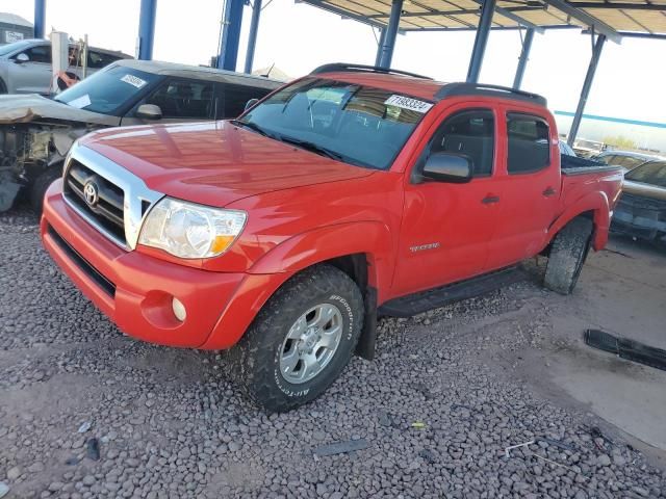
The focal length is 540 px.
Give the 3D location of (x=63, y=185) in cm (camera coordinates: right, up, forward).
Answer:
(-172, 41, 343)

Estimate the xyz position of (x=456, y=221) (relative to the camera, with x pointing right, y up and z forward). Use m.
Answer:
(0.85, 0.19, 3.72)

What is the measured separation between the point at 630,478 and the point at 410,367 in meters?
1.44

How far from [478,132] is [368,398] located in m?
2.06

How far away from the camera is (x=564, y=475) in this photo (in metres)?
2.94

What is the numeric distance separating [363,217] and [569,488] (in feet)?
5.96

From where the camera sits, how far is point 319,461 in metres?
2.74

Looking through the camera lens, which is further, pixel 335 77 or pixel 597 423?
pixel 335 77

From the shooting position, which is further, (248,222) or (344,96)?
(344,96)

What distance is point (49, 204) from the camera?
11.0 ft

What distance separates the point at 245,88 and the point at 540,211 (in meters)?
4.01

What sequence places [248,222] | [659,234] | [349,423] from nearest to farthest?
1. [248,222]
2. [349,423]
3. [659,234]

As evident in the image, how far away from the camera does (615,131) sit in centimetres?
4031

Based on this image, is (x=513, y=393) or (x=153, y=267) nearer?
(x=153, y=267)

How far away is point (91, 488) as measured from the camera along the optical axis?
91.4 inches

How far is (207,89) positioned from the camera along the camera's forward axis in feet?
21.3

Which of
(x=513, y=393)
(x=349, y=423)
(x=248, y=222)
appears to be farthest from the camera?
(x=513, y=393)

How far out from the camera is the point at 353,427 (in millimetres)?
3039

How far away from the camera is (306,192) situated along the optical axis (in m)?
2.77

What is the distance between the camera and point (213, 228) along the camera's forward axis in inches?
99.1

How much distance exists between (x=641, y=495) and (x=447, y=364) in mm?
1411

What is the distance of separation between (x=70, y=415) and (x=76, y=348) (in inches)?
25.7

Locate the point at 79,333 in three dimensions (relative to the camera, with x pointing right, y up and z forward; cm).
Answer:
(-163, -54, 346)
